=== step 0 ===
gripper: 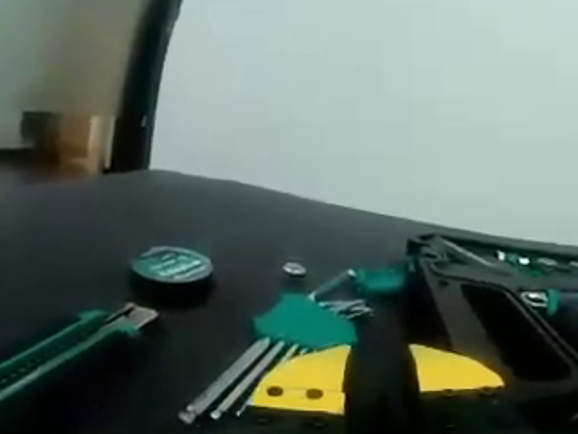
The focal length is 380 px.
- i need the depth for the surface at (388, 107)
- 589 mm
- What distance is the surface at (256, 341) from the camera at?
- 177 mm
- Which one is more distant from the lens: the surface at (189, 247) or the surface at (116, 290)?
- The surface at (189, 247)
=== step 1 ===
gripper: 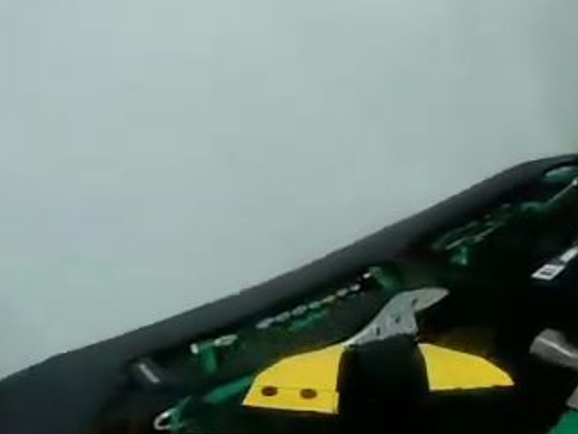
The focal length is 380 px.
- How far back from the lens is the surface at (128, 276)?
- 602 mm
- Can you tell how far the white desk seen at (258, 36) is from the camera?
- 608 mm
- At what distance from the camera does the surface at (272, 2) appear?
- 606 mm
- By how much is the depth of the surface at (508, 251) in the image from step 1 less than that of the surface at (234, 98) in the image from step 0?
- 404 mm
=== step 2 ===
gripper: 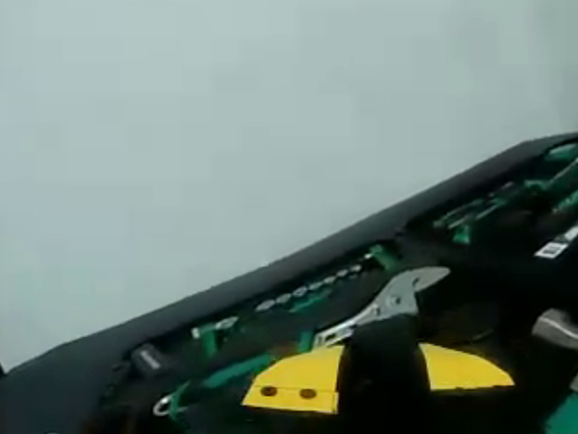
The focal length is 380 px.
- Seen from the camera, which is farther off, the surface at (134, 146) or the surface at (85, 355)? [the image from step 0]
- The surface at (134, 146)
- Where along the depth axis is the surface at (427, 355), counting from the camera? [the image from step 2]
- 97 mm
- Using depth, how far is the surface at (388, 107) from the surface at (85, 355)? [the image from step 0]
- 569 mm
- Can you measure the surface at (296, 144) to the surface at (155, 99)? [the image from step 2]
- 249 mm
